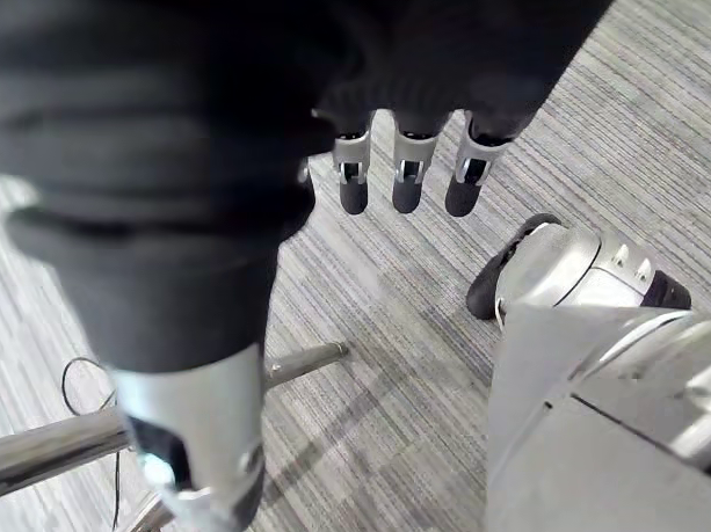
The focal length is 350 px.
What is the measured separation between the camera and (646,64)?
0.55 meters

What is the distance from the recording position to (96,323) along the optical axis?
0.06m

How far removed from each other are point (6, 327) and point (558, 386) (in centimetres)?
127.4

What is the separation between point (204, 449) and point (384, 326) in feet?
1.79

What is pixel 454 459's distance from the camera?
56.8 cm

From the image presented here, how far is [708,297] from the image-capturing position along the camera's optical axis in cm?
49.4

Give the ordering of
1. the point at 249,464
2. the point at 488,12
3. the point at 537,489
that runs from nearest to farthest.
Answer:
the point at 488,12 → the point at 249,464 → the point at 537,489

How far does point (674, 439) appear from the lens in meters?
0.10

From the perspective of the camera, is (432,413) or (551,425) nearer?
(551,425)

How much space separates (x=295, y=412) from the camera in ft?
2.17

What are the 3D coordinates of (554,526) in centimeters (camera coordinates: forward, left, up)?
(11.2, -6.5, -8.6)

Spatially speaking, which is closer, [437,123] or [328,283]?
[437,123]

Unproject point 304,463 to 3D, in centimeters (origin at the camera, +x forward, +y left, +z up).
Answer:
(64.9, 9.7, -37.4)

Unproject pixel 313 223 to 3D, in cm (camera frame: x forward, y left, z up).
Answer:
(67.2, 8.0, 8.1)

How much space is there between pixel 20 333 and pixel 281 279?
76.7cm

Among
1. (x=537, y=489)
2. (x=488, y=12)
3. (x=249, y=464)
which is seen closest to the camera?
(x=488, y=12)

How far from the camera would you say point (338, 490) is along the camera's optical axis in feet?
2.05

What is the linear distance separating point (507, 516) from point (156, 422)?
139 millimetres

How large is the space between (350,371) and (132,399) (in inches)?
23.03

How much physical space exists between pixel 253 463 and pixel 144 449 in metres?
0.03

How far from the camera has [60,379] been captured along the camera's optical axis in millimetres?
830

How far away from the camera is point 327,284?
65.4 cm

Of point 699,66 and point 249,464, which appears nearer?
point 249,464
